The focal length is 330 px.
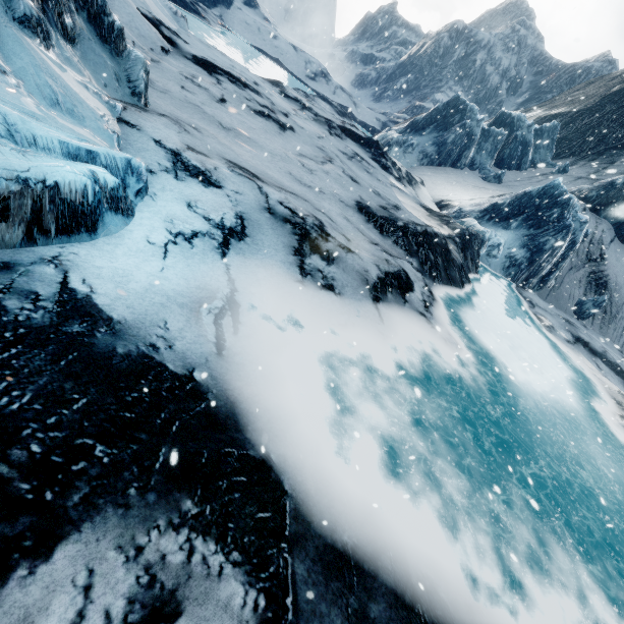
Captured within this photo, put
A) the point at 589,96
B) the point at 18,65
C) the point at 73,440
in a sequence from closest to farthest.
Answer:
the point at 73,440, the point at 18,65, the point at 589,96

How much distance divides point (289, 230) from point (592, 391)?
14.1 m

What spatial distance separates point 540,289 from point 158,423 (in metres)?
25.1

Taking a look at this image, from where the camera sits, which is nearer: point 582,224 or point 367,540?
point 367,540

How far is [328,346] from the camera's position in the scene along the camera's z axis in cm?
561

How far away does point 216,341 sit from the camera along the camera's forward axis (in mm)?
4108

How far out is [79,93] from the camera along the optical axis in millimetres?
5406

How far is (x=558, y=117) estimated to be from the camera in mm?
36608

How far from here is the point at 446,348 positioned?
8.05 metres

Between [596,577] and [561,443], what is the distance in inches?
140

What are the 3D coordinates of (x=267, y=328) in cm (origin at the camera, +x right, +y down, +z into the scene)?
(-69, 25, 498)

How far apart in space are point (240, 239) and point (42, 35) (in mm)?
4435

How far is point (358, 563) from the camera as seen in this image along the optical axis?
316 centimetres

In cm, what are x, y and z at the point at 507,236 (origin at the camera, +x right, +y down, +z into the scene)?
(1266, -490, 2128)

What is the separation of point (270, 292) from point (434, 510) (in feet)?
13.2

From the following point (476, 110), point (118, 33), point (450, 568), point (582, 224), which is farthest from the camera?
point (476, 110)

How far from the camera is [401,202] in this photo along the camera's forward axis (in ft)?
55.5

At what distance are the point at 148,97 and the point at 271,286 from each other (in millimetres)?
6047

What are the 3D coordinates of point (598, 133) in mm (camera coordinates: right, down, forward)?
(30393, -18978, 34902)

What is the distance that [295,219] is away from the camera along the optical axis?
7381 mm

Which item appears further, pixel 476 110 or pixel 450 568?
pixel 476 110

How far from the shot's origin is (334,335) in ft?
19.3

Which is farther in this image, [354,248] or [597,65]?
[597,65]
